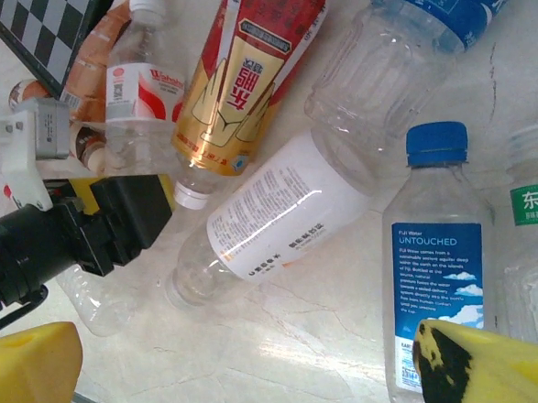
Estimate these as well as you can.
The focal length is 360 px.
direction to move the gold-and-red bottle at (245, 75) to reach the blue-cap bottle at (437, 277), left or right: right
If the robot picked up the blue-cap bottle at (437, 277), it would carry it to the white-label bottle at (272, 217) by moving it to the left in the frame.
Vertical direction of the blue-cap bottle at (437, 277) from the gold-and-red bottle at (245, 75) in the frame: down
